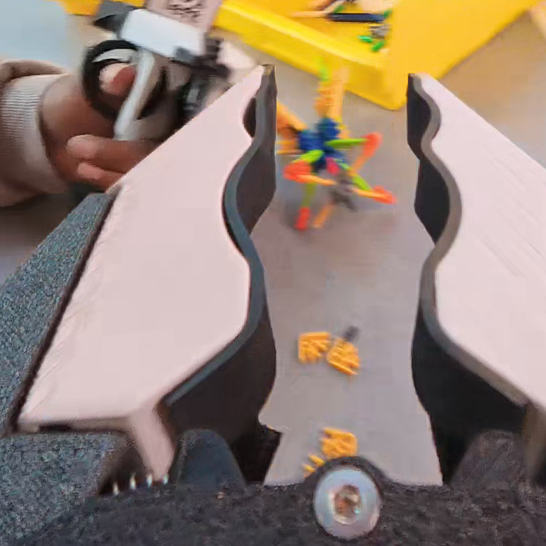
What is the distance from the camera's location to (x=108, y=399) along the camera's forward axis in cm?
7.3

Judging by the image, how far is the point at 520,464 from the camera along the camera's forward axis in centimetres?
6.2

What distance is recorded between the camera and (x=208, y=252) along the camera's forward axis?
0.087m

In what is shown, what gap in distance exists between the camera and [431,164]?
0.098 m

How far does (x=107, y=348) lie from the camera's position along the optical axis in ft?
0.254

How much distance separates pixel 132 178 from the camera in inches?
4.00
